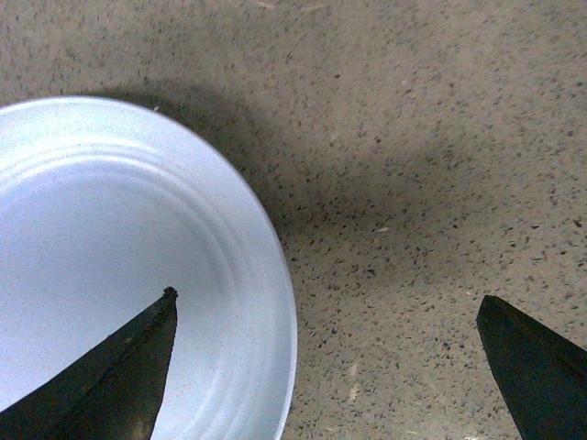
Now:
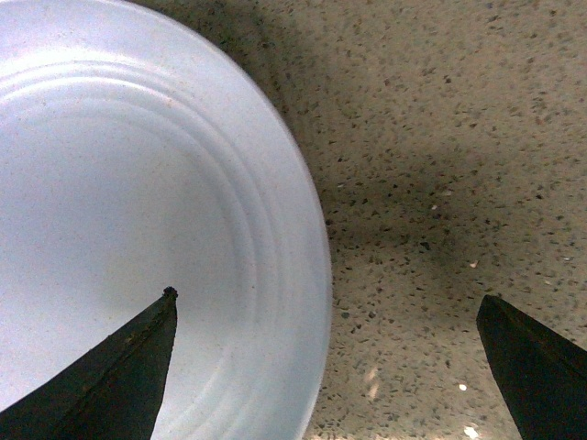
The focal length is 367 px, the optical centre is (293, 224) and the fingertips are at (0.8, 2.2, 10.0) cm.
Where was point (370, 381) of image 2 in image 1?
[337, 386]
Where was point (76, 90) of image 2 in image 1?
[80, 167]
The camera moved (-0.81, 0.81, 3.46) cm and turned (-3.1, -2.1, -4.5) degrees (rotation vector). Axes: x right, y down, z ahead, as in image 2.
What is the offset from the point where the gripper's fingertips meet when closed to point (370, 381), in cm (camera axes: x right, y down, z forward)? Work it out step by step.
Same point in image 1: (337, 386)
Lens distortion: small
Without the rotation = (337, 386) rotated by (3.1, 2.1, 4.5) degrees = (338, 367)
Disparity in x = 338 - 370 = -32 px
Pixels from centre = 338 - 293 = 45 px
Depth = (focal length * move right - pixels from centre * move ahead) / disparity = (367 * (-0.81) - 45 * 3.46) / (-32) = (-297.27 - 155.7) / (-32) = -452.97 / (-32) = 14.2 cm
Right of the camera = (x - centre x) * depth / focal length = (370 - 293) * 14.2 / 367 = 3.0 cm
Down from the camera = (y - centre y) * depth / focal length = (381 - 224) * 14.2 / 367 = 6.1 cm
From the fingertips = (right, down, depth) - fingertips = (3.0, 6.1, 14.2) - (0.8, 2.2, 10.0) = (2.2, 3.9, 4.2) cm
Would closing now pinch that exact spot? no
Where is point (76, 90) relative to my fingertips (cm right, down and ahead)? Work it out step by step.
Same point in image 1: (80, 167)
Lens distortion: small
Without the rotation = (80, 167) rotated by (3.1, 2.1, 4.5) degrees = (101, 132)
Disparity in y = 132 - 90 = 42 px
Pixels from centre = 132 - 224 = -92 px
Depth = (focal length * move down - pixels from centre * move ahead) / disparity = (367 * 0.81 - (-92) * 3.46) / 42 = (297.27 - (-318.32)) / 42 = 615.59 / 42 = 14.7 cm
Right of the camera ~ -8.9 cm
Down from the camera ~ -5.4 cm
From the fingertips = (right, down, depth) - fingertips = (-8.9, -5.4, 14.7) - (0.8, 2.2, 10.0) = (-9.7, -7.6, 4.7) cm
Would closing now pinch that exact spot? no
